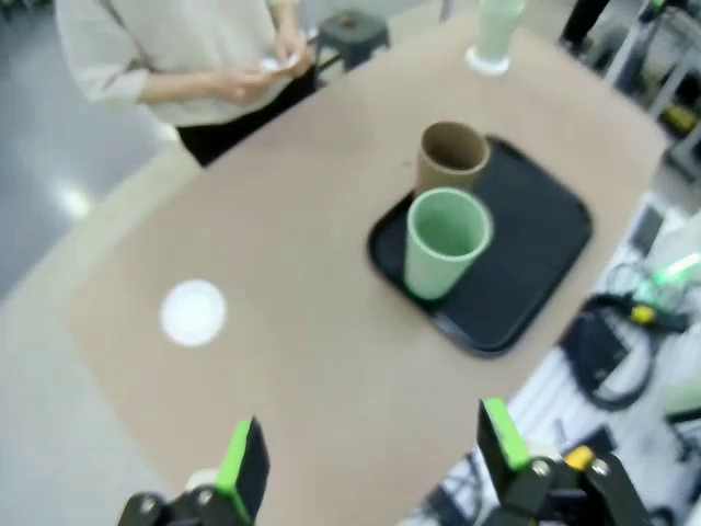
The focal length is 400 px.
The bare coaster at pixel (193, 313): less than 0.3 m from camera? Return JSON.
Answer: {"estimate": false}
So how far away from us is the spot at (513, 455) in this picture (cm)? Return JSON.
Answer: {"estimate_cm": 9.7}
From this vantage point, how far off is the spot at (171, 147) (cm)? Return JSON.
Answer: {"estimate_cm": 177.5}
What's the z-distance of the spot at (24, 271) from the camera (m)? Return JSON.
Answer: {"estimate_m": 1.531}
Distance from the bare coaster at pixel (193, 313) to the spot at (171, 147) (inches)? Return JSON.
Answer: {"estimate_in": 60.7}
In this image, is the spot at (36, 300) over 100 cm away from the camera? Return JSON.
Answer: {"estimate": true}
